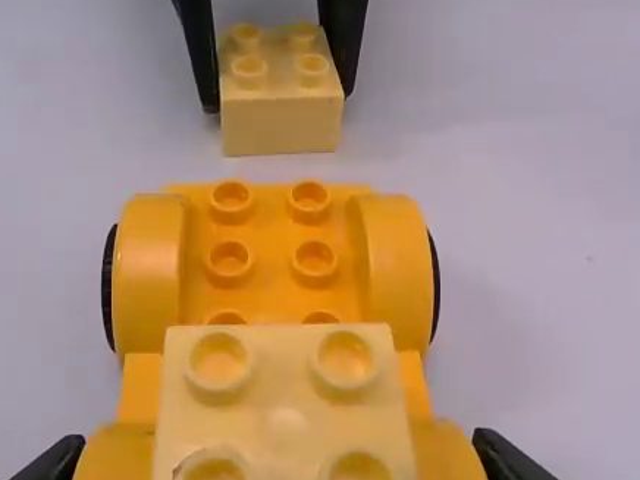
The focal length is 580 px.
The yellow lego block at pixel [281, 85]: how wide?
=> roughly 0.032 meters
